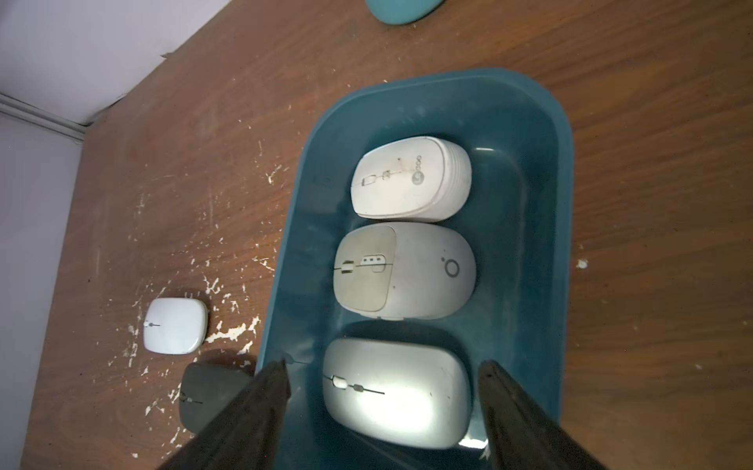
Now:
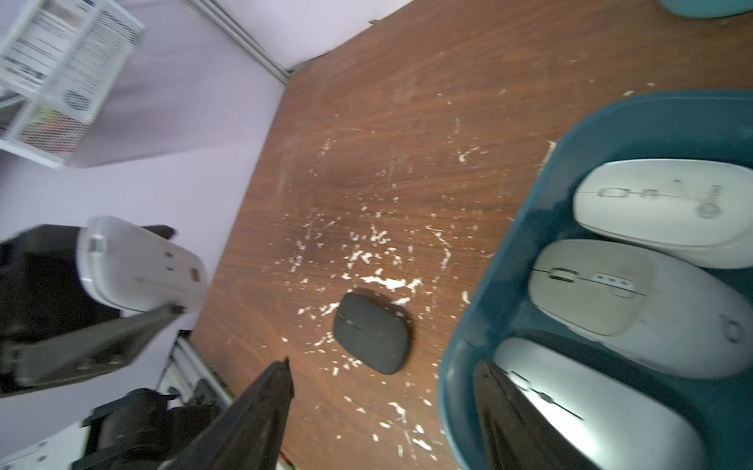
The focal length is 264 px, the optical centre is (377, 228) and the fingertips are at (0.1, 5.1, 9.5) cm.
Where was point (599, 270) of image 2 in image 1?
[364, 253]
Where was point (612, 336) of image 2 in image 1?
[381, 309]
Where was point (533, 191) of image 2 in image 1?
[294, 201]
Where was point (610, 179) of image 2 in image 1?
[366, 168]
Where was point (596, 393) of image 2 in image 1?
[389, 364]
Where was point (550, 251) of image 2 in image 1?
[340, 249]
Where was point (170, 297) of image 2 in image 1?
out of view
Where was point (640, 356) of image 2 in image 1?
[404, 317]
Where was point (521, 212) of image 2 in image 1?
[287, 221]
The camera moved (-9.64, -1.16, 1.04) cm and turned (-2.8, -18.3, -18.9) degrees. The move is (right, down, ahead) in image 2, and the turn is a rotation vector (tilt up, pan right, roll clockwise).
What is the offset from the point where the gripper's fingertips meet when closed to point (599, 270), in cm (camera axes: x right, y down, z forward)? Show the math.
Match in image 1: (364, 253)
Lens distortion: small
With the camera's turn undone = (364, 253) rotated by (2.8, 18.3, 18.9) degrees = (443, 249)
Disparity in x = 443 - 599 = -156 px
Pixels from centre = 443 - 377 = 66 px
Depth = (focal length · move right - pixels from centre · move ahead) / disparity = (264 · (-9.64) - 66 · 1.04) / (-156) = (-2544.96 - 68.64) / (-156) = -2613.6 / (-156) = 16.8 cm
Right of the camera ≈ 14.1 cm
Down from the camera ≈ 2.5 cm
From the fingertips = (right, down, depth) - fingertips = (14.1, 2.5, 16.8) - (0.1, 5.1, 9.5) = (14.0, -2.6, 7.3) cm
Between the fingers? no
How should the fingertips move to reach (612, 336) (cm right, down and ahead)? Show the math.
Match in image 1: (381, 309)
Lens distortion: small
With the camera's turn undone = (381, 309) rotated by (2.8, 18.3, 18.9) degrees = (440, 309)
Disparity in x = 440 - 612 = -172 px
Pixels from centre = 440 - 377 = 63 px
Depth = (focal length · move right - pixels from centre · move ahead) / disparity = (264 · (-9.64) - 63 · 1.04) / (-172) = (-2544.96 - 65.52) / (-172) = -2610.48 / (-172) = 15.2 cm
Right of the camera ≈ 13.5 cm
Down from the camera ≈ 5.8 cm
From the fingertips = (right, down, depth) - fingertips = (13.5, 5.8, 15.2) - (0.1, 5.1, 9.5) = (13.4, 0.7, 5.7) cm
Between the fingers? no
